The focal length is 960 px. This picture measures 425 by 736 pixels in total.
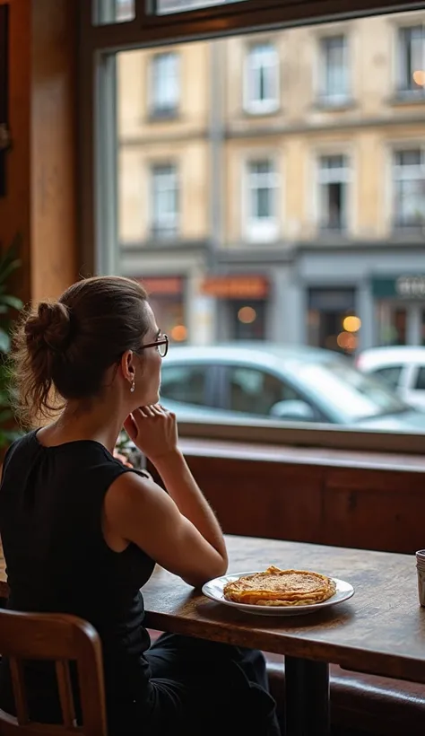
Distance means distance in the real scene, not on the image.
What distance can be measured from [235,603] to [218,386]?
3.23m

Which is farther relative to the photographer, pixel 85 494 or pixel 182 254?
pixel 182 254

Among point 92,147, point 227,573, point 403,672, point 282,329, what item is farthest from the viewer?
point 282,329

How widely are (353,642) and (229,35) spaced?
2692 millimetres

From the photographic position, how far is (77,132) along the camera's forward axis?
4043 millimetres

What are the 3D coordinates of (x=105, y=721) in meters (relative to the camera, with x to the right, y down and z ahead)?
(-0.17, 0.57, 1.56)

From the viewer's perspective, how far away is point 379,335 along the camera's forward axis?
620 cm

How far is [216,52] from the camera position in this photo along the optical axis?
33.9 feet

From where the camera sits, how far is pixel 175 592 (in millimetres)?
1998

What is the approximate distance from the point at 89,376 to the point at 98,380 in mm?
21

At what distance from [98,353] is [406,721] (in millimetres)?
1217

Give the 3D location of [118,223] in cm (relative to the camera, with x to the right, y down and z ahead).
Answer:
(-41, -63, 423)

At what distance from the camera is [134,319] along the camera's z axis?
6.22ft

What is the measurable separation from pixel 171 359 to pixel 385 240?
165 inches

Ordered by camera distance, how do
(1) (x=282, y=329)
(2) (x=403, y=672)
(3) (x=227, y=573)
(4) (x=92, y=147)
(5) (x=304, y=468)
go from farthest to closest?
1. (1) (x=282, y=329)
2. (4) (x=92, y=147)
3. (5) (x=304, y=468)
4. (3) (x=227, y=573)
5. (2) (x=403, y=672)

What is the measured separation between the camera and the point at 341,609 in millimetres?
1826

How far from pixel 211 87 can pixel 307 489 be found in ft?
22.3

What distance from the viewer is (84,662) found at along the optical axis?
1.48 meters

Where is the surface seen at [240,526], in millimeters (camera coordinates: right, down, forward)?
(96, 541, 3279)

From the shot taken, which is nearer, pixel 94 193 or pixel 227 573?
pixel 227 573

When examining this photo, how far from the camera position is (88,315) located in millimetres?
1853

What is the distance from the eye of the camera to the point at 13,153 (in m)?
3.86

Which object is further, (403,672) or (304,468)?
(304,468)
